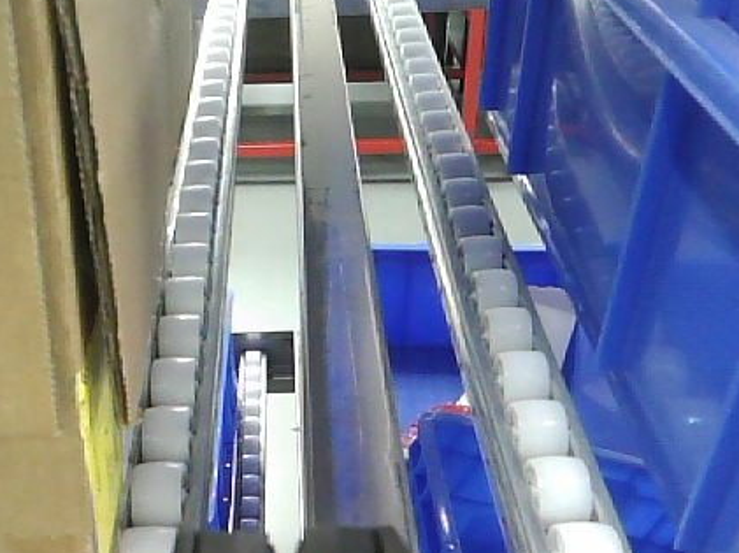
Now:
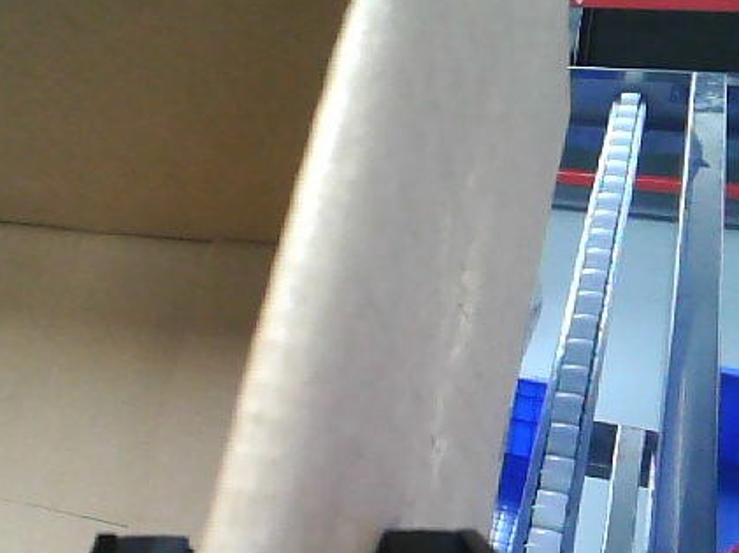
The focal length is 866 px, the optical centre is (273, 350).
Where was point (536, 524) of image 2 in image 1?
[171, 312]
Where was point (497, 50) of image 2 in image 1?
out of view
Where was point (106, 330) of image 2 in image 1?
out of view
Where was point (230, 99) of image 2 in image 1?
out of view
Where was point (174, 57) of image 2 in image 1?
out of view
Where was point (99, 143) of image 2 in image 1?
out of view
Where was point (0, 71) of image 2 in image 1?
out of view
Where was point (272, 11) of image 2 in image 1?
out of view
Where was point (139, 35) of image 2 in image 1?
out of view
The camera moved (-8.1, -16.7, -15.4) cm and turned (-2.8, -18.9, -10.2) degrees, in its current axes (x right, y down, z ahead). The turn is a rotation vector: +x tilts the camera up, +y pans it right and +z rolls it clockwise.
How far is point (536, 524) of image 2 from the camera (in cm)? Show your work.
Same point in image 1: (171, 312)
Lens distortion: small
With the camera's turn undone = (171, 312) rotated by (2.8, 18.9, 10.2) degrees = (471, 276)
Disparity in y = 276 - 524 = -248 px
Pixels from centre = 276 - 350 = -74 px
Depth = (focal length * move down - pixels from centre * move ahead) / disparity = (866 * (-16.7) - (-74) * (-15.4)) / (-248) = (-14462.2 - 1139.6) / (-248) = -15601.8 / (-248) = 62.9 cm
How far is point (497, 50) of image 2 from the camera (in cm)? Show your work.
Same point in image 1: out of view, so can't triangulate
Depth by eye: about 14.9 cm
